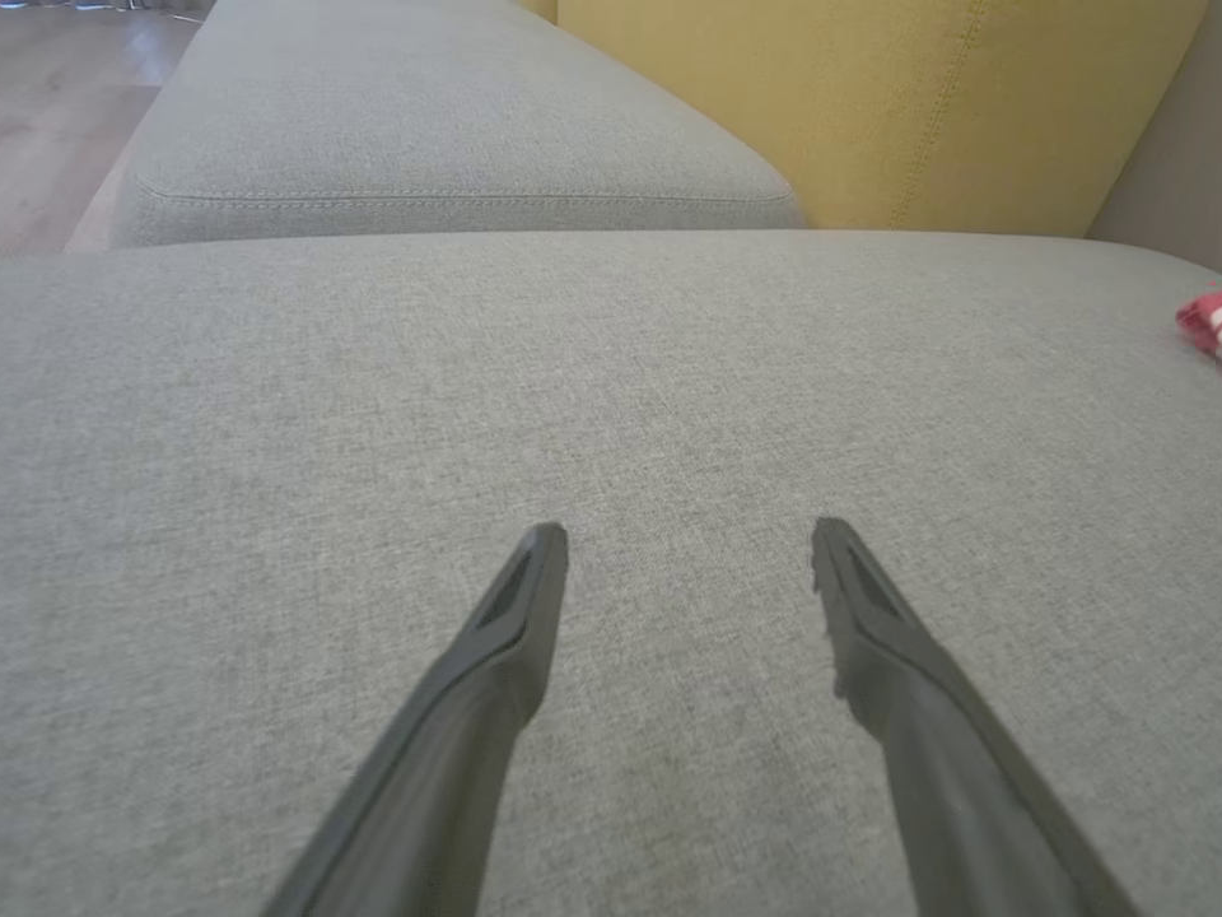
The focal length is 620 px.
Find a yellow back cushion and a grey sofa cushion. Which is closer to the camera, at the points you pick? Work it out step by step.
Yellow back cushion: at (943, 112), depth ≈ 51.8 cm
Grey sofa cushion: at (360, 116), depth ≈ 45.7 cm
Depths: 45.7 < 51.8
Closer to the camera: grey sofa cushion
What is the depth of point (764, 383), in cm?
21.3
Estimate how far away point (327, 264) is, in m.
0.252
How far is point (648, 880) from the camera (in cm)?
10.3
